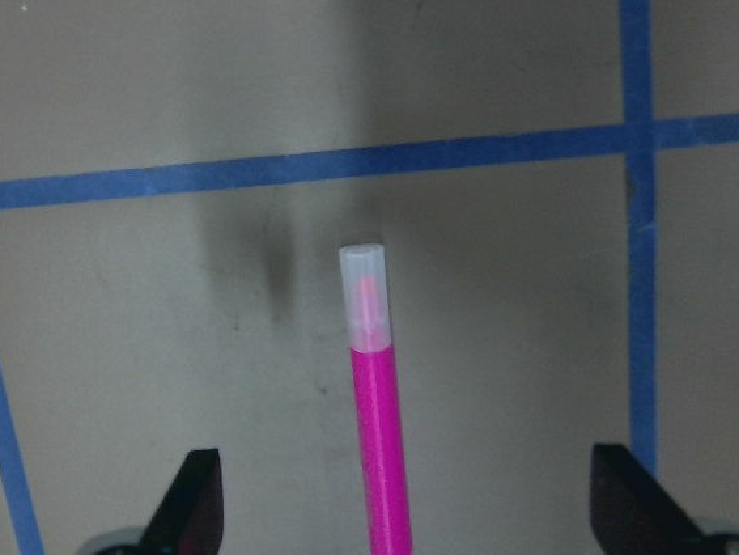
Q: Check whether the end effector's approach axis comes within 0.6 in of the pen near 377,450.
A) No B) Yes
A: A) No
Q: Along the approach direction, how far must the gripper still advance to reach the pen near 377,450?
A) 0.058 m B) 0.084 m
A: A) 0.058 m
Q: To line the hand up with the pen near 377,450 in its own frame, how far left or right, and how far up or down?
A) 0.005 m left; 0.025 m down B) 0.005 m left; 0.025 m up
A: A) 0.005 m left; 0.025 m down
